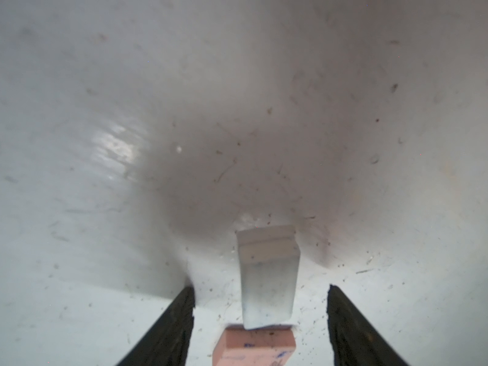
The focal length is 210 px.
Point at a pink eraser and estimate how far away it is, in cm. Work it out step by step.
Location: (265, 347)
Edge pixels: (215, 347), (295, 347)
Size in the image = 295 − 215 = 80 px
Physical size ≈ 4.7 cm
Distance from the camera = focal length × physical size ÷ size in the image = 210 × 4.7 ÷ 80 = 12.3 cm
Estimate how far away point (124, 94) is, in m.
0.054
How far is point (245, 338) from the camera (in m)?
0.116
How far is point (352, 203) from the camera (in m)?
0.090
